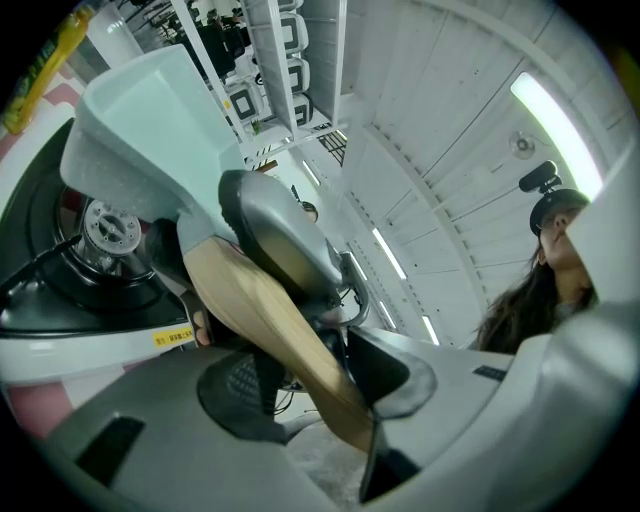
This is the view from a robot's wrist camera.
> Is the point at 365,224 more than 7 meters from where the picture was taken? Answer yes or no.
No.
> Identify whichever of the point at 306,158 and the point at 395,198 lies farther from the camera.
The point at 306,158.
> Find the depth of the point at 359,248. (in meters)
5.37 meters.
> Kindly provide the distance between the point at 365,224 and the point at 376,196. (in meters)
0.98 meters.
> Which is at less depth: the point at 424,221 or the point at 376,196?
The point at 424,221.
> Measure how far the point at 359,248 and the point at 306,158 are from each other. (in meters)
3.88 meters.
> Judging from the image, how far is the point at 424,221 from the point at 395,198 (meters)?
0.68 meters.
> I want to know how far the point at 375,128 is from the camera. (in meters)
1.84 meters.
